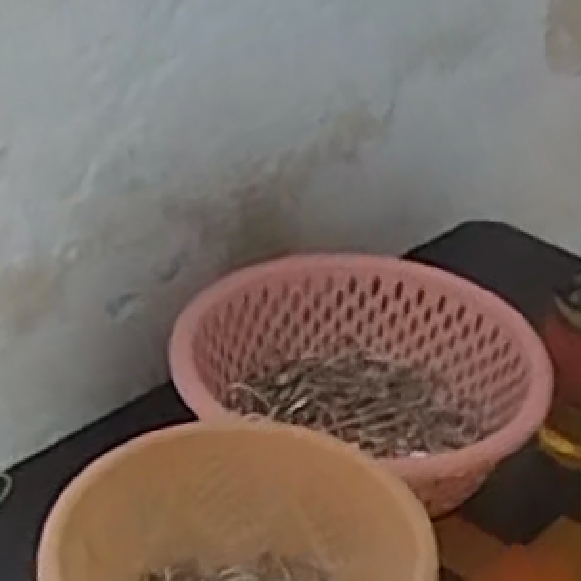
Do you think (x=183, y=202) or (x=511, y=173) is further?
(x=511, y=173)

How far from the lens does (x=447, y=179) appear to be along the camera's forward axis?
0.999 meters

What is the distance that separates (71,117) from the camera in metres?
0.664

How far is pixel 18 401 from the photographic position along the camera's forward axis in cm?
71.7

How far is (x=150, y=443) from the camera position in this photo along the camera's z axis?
598mm

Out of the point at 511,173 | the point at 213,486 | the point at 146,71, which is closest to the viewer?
the point at 213,486

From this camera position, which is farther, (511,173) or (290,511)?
(511,173)

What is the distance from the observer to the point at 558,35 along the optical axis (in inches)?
40.62

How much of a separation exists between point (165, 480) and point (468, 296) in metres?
0.271

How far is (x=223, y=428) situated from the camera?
2.005 ft

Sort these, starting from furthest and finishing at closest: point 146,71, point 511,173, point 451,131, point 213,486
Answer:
point 511,173 > point 451,131 > point 146,71 > point 213,486

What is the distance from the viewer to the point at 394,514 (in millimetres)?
588

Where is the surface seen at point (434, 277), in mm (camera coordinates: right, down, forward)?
(96, -9, 803)

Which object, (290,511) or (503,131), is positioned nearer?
(290,511)

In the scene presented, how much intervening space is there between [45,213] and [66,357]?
0.098 metres

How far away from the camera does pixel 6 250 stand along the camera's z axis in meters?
0.669

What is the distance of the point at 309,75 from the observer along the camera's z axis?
808 mm

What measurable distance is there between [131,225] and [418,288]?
19.9 cm

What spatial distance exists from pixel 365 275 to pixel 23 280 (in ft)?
0.776

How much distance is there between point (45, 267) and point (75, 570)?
0.188m

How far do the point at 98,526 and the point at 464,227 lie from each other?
0.513 metres

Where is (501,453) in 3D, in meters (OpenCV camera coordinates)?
(0.118, 0.092, 0.669)

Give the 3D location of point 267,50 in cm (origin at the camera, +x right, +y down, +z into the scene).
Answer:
(-1.4, -15.2, 77.2)
